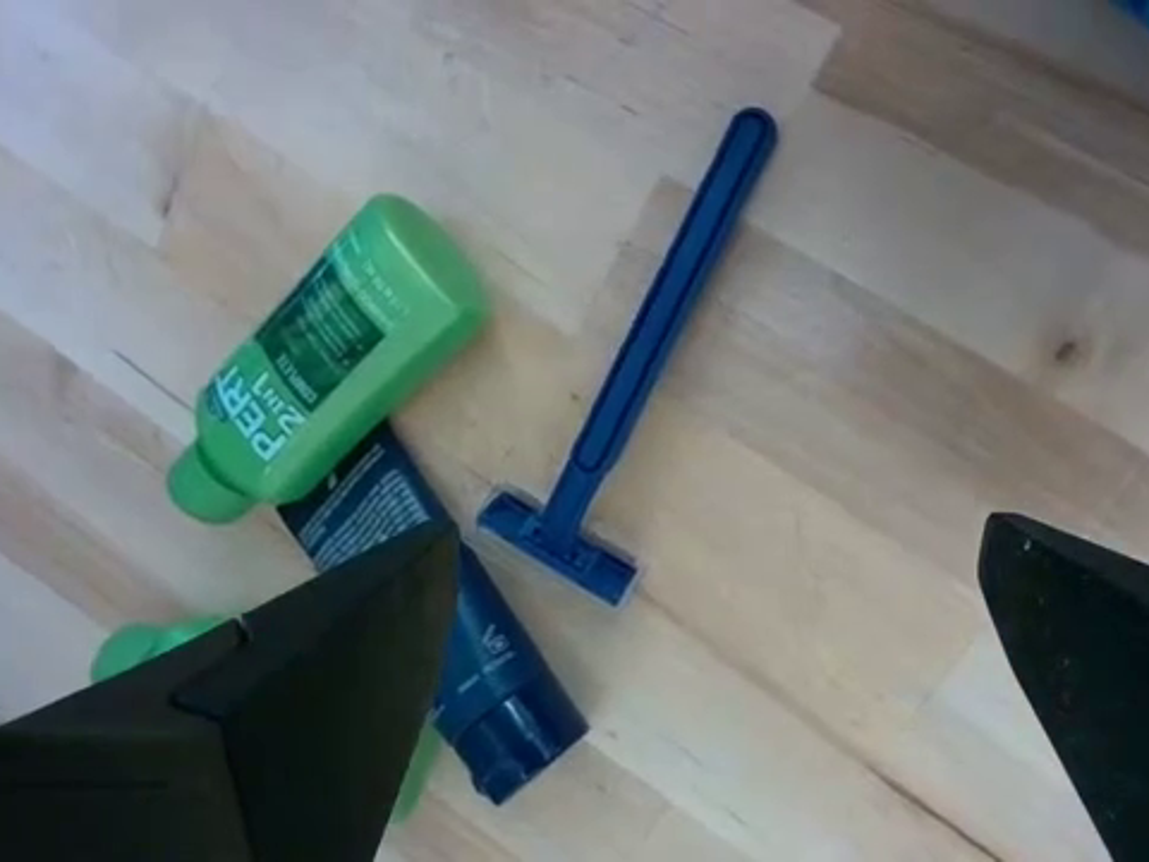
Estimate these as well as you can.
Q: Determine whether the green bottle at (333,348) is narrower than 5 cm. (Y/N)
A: Y
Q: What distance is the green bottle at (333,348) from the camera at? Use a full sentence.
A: The green bottle at (333,348) is at a depth of 17.5 cm.
